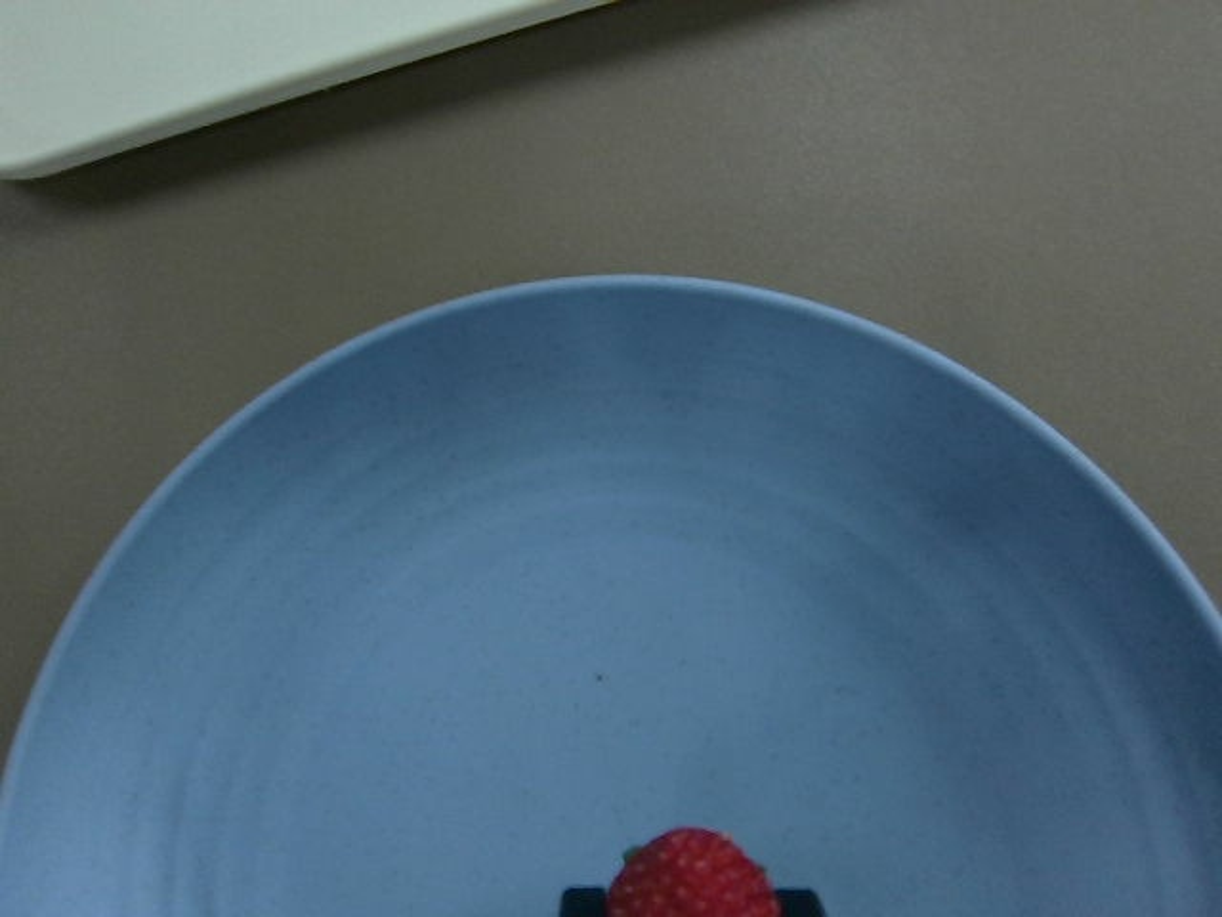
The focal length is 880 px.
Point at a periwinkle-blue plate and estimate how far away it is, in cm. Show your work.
Pixel: (575, 568)
Endpoints: (611, 277), (611, 874)
Size in pixels = 874 - 277 = 597 px
True size ≈ 11.4 cm
Distance from the camera = focal length · true size / size in pixels = 880 · 11.4 / 597 = 16.8 cm
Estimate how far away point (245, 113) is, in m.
0.217
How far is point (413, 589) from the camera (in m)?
0.183
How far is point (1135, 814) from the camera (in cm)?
15.2
